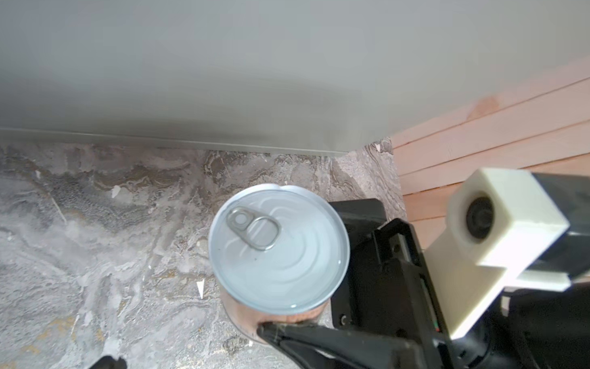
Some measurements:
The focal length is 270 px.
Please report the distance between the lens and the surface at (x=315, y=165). 18.9 inches from the camera.
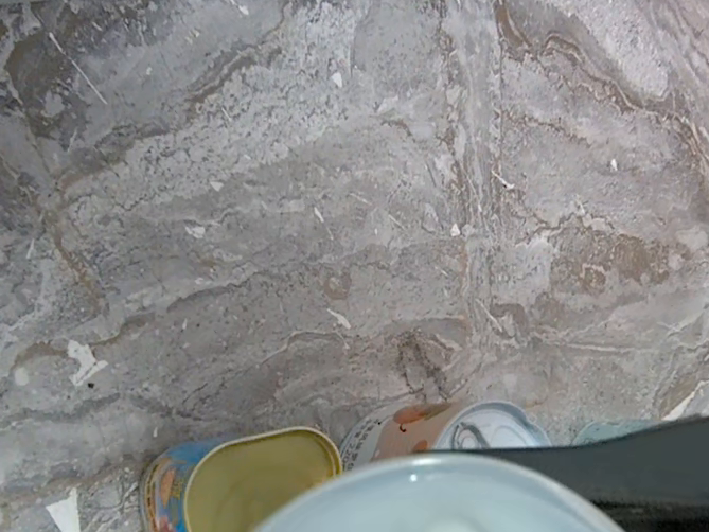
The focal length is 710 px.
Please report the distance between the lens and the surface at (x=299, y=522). 3.7 inches from the camera.
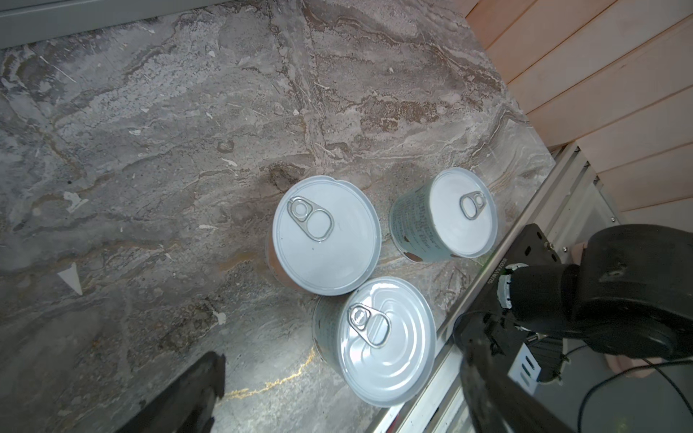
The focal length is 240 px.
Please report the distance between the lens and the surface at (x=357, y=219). 6.7 inches from the camera.
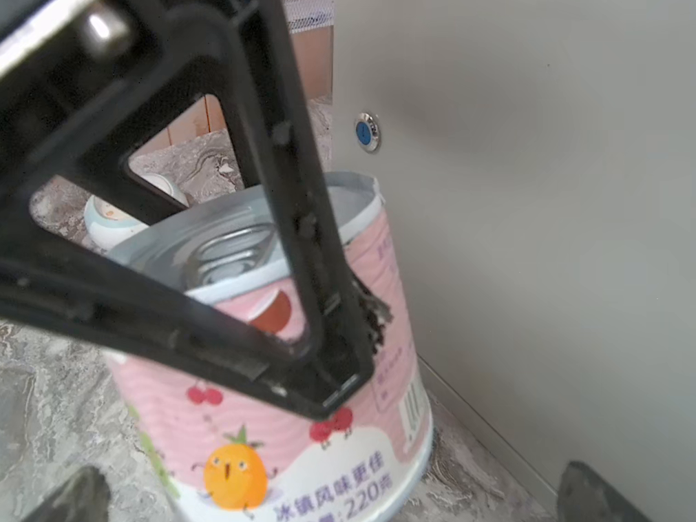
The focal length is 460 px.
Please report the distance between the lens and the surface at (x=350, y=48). 11.9 inches from the camera.
